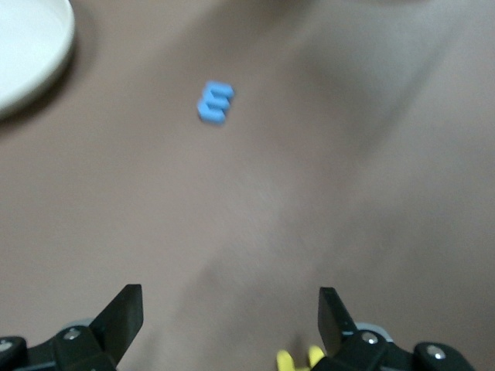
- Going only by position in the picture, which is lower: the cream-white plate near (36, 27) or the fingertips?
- the fingertips
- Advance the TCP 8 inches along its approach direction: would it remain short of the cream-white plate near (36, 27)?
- nope
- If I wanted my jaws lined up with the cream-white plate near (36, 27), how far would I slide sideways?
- 202 millimeters to the left
